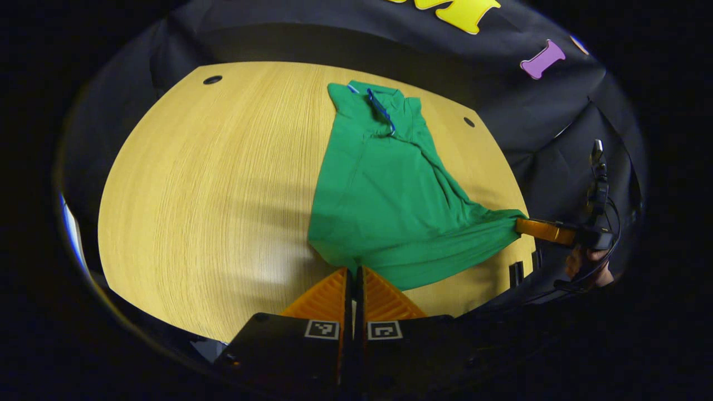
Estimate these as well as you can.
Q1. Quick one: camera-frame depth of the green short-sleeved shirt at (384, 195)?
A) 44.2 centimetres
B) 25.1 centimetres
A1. B

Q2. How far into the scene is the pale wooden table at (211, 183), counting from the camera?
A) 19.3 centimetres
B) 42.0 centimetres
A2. A

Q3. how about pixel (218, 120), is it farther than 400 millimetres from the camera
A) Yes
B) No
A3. B

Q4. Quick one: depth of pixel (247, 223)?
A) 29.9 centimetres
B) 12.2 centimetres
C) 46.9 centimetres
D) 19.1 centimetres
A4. D

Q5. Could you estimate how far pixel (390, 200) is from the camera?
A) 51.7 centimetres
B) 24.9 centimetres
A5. B

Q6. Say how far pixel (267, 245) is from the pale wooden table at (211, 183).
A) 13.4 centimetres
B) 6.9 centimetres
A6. A

